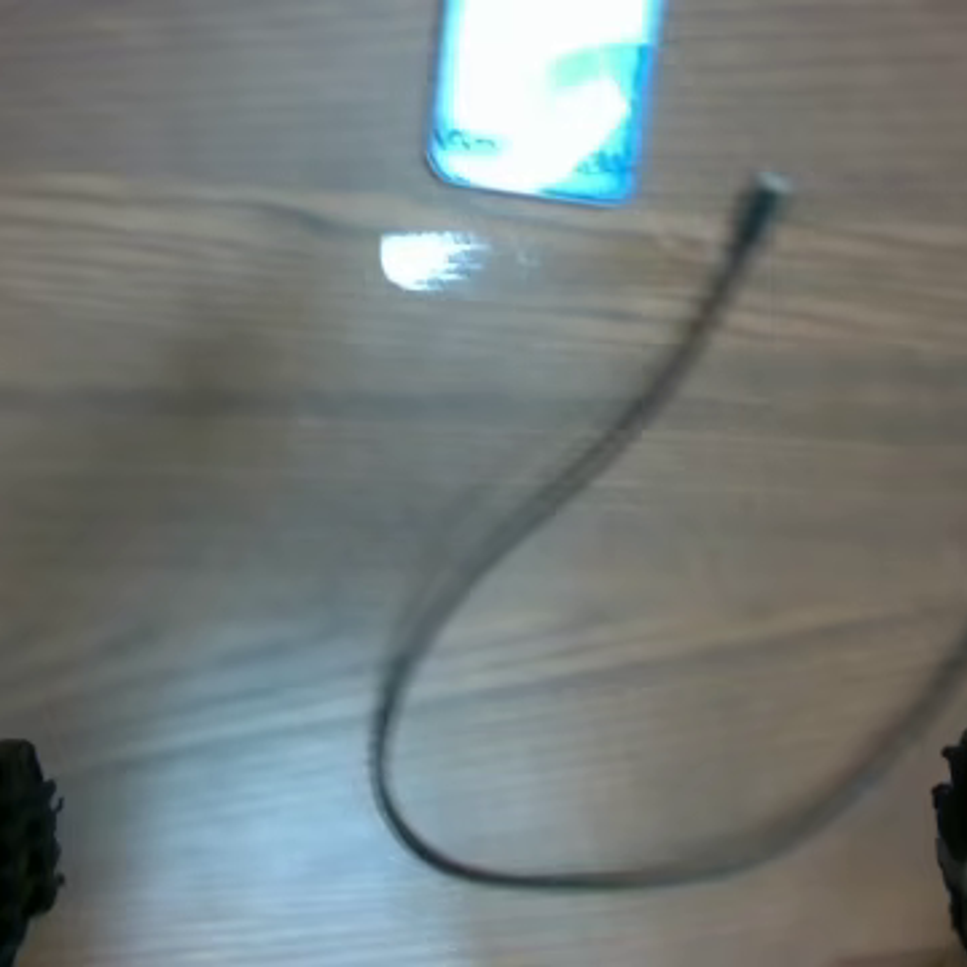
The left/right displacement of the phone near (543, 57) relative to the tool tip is 2.5 centimeters to the right.
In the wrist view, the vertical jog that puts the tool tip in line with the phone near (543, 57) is 7.2 centimeters up.
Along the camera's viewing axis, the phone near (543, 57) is 30.8 centimeters out.
